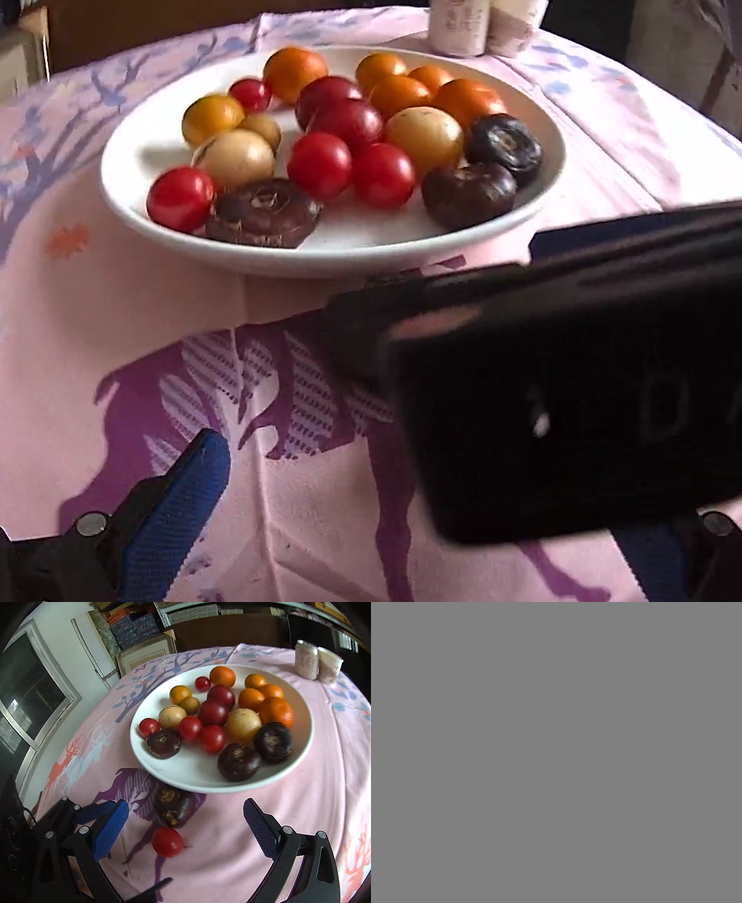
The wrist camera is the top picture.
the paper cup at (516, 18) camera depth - 0.379 m
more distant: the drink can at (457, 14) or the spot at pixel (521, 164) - The drink can at (457, 14)
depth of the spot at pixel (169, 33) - 0.866 m
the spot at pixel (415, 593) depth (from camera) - 0.102 m
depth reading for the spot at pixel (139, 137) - 0.218 m
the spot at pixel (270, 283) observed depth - 0.178 m
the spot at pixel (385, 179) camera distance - 0.183 m
